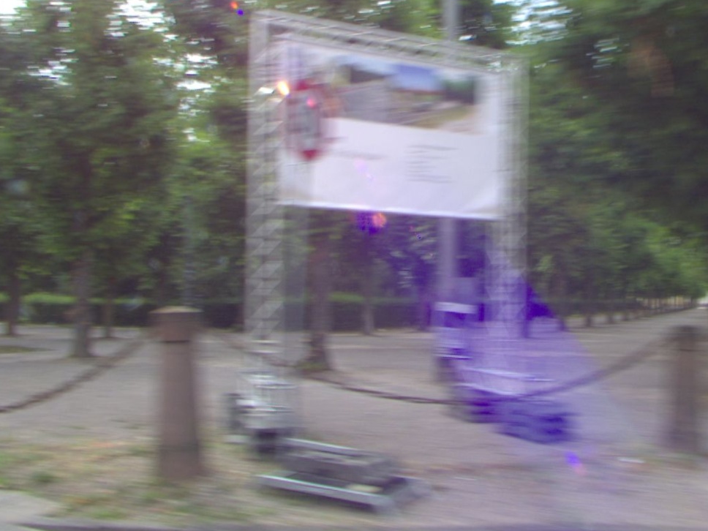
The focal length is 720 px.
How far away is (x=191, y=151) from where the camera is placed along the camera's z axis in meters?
18.3

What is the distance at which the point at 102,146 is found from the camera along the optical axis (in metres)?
16.2

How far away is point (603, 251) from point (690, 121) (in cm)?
2387

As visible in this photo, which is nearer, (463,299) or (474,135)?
(474,135)

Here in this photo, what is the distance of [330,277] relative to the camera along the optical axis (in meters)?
13.1

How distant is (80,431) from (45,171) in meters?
10.9

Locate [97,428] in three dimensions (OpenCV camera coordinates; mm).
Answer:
(-2565, 1596, 7731)

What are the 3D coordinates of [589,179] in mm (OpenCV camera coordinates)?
(3168, -1119, 9359)

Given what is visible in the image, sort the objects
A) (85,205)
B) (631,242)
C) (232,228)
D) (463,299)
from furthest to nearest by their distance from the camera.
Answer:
(631,242) > (232,228) > (85,205) > (463,299)

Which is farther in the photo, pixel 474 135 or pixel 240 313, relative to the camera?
pixel 240 313

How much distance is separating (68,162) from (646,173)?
40.1 ft

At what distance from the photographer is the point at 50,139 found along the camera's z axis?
15.4 metres

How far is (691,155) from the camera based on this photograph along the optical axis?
780 cm

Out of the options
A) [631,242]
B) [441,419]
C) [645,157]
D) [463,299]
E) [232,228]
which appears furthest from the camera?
[631,242]

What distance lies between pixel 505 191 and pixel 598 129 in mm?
2602

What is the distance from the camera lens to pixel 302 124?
5331 mm

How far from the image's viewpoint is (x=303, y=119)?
17.4 ft

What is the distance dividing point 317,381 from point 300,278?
27.8m

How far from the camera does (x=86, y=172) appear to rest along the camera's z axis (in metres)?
17.2

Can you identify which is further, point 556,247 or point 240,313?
point 240,313

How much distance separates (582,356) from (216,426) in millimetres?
11782

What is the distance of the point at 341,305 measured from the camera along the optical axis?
1424 inches

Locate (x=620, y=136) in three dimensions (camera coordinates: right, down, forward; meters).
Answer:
(3.34, -1.56, 8.68)
